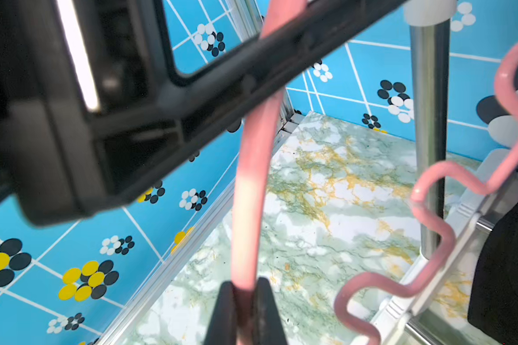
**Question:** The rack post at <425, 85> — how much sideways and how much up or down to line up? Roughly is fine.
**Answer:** right 14 centimetres, up 2 centimetres

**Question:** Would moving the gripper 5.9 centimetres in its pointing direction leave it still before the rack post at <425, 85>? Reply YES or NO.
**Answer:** YES

